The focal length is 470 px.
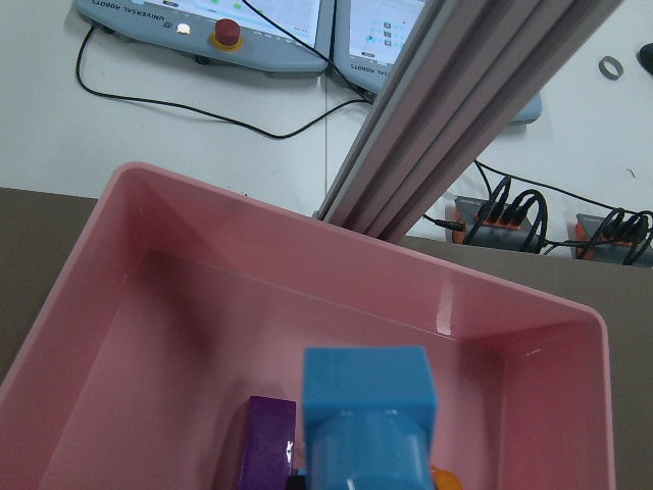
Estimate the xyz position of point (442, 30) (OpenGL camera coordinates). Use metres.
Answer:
(0.046, 0.087, -0.190)

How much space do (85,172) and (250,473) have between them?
358 mm

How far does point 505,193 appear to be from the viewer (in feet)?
1.733

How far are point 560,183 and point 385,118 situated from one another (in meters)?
0.506

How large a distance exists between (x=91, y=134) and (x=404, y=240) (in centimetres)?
35.2

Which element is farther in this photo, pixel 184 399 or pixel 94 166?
pixel 94 166

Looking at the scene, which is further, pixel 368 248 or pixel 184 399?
pixel 184 399

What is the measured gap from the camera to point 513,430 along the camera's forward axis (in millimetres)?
357

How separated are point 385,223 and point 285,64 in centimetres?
32.3

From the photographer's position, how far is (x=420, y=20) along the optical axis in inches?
8.27

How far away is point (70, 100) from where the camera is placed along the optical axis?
517 mm

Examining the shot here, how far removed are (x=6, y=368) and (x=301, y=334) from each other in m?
0.195

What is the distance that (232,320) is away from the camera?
35.0 centimetres

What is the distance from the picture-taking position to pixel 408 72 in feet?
0.712

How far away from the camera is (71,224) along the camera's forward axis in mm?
351

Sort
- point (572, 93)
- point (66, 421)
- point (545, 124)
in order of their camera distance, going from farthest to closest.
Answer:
point (572, 93), point (545, 124), point (66, 421)

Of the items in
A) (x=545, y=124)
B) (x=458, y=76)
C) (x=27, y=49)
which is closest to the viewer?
(x=458, y=76)

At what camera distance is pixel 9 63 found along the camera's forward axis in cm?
51.7

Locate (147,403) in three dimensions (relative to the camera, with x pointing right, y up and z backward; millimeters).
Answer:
(-118, -103, -313)

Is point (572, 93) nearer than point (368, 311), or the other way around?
point (368, 311)

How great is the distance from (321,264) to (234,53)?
348mm

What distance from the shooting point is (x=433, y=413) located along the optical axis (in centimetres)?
12.0

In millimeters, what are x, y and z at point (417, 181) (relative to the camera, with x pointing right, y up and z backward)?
(56, 41, -291)
